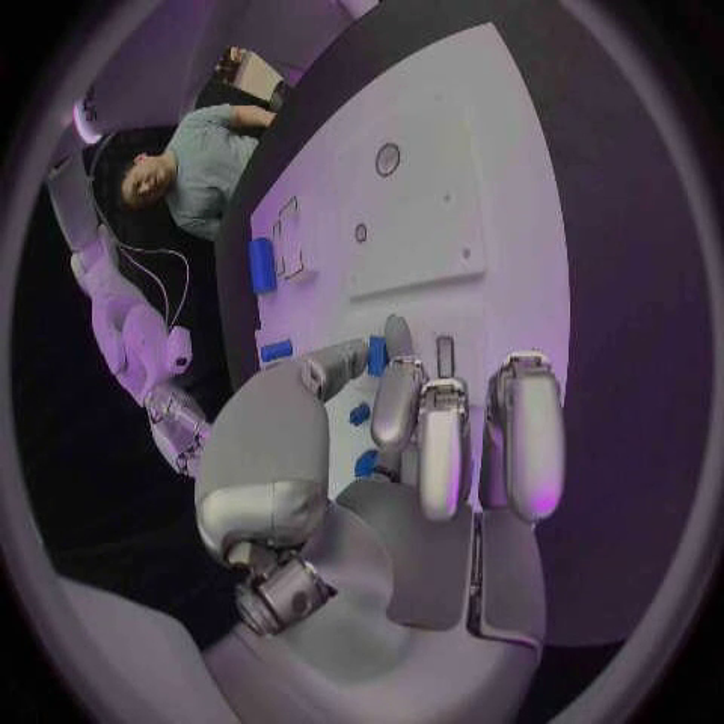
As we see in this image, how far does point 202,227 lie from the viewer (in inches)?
26.13

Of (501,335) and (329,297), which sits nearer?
(501,335)

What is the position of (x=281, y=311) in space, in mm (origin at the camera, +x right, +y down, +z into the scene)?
(-108, -53, 250)

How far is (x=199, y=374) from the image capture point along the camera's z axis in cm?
74.3

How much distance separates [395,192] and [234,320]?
435mm

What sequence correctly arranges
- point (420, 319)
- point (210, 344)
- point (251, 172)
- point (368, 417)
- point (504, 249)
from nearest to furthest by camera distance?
point (504, 249) → point (420, 319) → point (368, 417) → point (251, 172) → point (210, 344)

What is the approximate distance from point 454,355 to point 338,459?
16.9cm

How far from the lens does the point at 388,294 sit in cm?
14.8

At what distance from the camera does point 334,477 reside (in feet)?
0.800

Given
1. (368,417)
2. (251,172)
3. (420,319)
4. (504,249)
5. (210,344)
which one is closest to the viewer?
(504,249)

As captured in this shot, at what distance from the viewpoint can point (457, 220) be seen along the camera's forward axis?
0.104m

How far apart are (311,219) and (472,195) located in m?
0.146

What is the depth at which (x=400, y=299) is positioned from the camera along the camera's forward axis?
144 mm

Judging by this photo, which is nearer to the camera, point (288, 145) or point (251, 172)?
point (288, 145)

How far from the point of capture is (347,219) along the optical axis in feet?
0.503

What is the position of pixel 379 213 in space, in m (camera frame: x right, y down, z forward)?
(0.011, -0.087, 0.134)

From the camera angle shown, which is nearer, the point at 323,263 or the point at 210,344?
the point at 323,263

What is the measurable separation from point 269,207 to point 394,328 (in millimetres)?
245

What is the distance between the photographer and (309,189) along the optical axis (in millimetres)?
181

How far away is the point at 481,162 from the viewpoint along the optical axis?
3.51 inches

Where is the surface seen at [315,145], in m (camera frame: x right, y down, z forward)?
(-0.051, -0.187, 0.168)

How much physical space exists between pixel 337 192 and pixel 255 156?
277mm

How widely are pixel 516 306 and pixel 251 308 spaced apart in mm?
382
